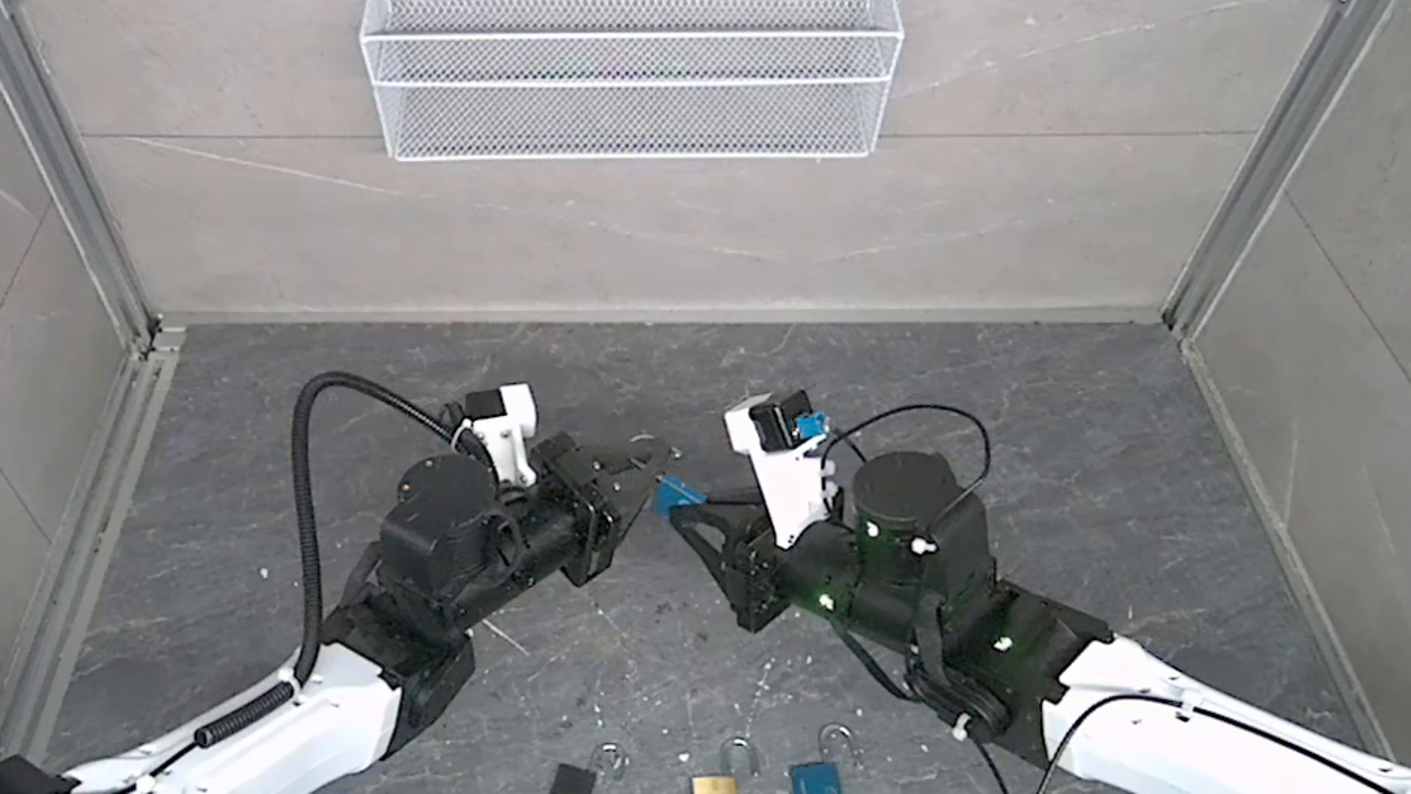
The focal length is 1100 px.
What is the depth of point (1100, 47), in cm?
102.5
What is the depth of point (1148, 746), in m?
0.525
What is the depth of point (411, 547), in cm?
61.0
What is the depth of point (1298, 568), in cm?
108.9
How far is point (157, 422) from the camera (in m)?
1.153
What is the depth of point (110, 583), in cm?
102.6
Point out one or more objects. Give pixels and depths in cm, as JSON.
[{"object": "teal blue padlock", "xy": [816, 782], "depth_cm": 89.4}, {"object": "brass padlock", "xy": [719, 790], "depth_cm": 89.2}, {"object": "white wire mesh basket", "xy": [452, 79], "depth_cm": 95.6}, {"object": "black padlock", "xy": [571, 787], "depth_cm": 88.6}]
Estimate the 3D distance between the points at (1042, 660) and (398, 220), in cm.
80.9
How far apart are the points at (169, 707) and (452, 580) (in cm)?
43.6
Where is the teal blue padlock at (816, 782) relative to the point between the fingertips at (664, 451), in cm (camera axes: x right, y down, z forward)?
12.9, 27.4, 10.9
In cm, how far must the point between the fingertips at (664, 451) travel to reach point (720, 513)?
8.5
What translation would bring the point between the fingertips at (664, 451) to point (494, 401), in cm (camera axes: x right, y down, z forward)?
-12.1, -3.5, -1.0
